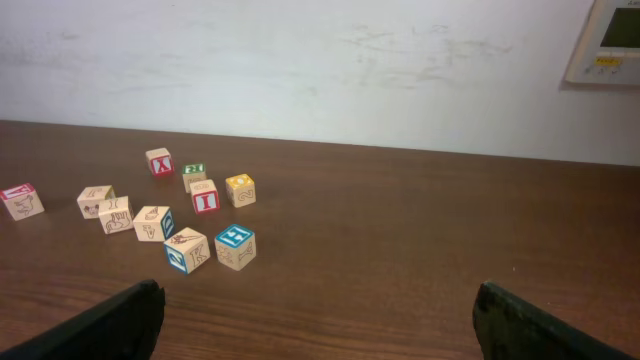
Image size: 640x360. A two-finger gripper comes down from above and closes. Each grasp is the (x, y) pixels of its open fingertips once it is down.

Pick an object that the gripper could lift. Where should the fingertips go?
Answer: [[158, 271], [212, 241]]

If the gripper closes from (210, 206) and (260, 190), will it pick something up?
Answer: No

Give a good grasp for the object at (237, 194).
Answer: [[222, 199], [259, 195]]

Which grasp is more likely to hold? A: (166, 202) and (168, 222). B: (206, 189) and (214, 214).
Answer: B

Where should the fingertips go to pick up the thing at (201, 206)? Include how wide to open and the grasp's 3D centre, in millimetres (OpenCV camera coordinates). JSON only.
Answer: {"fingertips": [[186, 211], [226, 202]], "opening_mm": 50, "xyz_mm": [-142, 36, 418]}

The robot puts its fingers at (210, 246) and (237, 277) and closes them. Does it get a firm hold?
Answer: No

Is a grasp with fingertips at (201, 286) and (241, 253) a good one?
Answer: No

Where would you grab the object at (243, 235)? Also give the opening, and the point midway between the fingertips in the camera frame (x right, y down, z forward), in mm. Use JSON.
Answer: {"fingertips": [[210, 276], [264, 237]], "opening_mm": 75, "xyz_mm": [-82, 81, 342]}

